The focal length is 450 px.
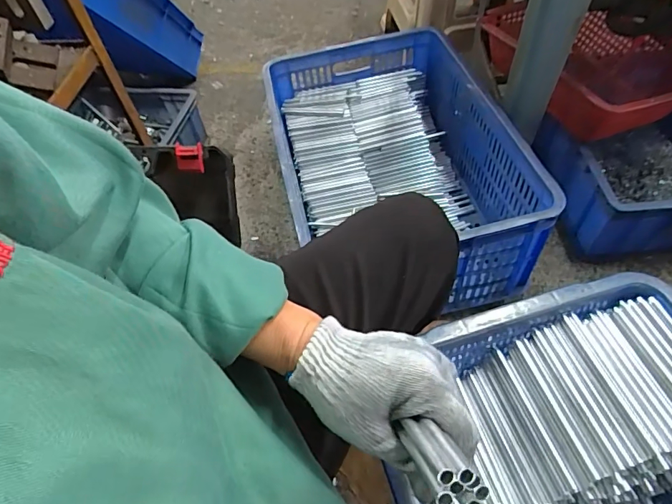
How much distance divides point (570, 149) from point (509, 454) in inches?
28.01

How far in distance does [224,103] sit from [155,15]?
0.292m

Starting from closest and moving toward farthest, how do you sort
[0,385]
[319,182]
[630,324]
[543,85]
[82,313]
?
[0,385]
[82,313]
[630,324]
[543,85]
[319,182]

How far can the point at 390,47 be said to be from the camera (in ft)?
3.588

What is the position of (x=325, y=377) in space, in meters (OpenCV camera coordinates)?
(-0.007, 0.080, 0.288)

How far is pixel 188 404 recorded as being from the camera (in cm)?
21.7

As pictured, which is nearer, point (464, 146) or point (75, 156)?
point (75, 156)

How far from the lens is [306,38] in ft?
5.335

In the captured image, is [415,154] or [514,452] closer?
[514,452]

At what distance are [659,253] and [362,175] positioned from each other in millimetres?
621

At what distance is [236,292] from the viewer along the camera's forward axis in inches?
12.01

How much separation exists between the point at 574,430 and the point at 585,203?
60.0 cm

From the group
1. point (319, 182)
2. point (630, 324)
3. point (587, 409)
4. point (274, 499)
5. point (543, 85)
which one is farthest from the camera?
point (319, 182)

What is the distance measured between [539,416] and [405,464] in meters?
0.241

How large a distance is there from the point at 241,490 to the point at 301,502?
0.135ft

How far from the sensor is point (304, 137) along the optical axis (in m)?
1.053

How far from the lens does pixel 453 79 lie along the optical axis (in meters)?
1.093

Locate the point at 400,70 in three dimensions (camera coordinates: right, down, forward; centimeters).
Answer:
(16.1, -45.2, 112.6)

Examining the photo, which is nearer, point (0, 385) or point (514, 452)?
point (0, 385)

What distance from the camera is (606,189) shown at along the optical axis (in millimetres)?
852

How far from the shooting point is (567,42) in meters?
0.782

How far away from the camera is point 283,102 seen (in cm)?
110.0

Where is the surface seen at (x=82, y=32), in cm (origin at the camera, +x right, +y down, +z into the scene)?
(-40.7, -35.3, 72.6)
